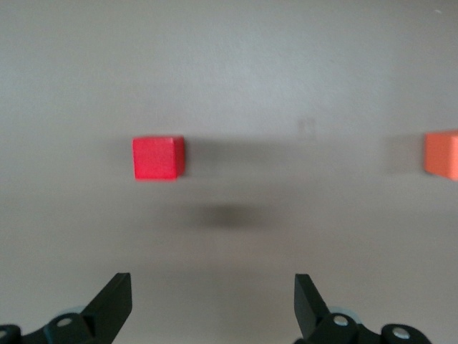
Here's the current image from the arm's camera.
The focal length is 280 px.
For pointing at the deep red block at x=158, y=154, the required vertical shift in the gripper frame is up.
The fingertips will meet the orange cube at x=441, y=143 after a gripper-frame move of 25.5 cm to the right, 8.5 cm up and 16.4 cm forward.
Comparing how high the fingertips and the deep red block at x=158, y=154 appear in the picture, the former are lower.
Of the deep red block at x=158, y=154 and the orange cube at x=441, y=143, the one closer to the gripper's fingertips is the deep red block.
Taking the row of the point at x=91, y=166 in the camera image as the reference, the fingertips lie below it.
